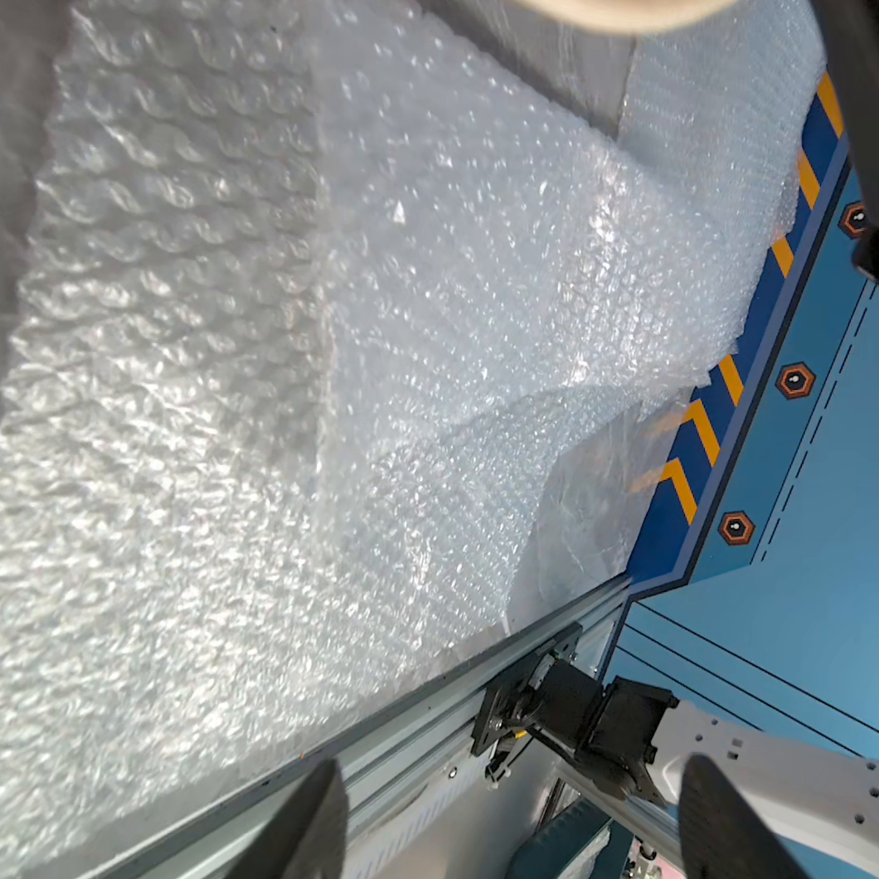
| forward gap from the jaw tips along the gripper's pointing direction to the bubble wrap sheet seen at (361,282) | 137 millimeters. |
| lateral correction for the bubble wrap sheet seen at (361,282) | Left. |
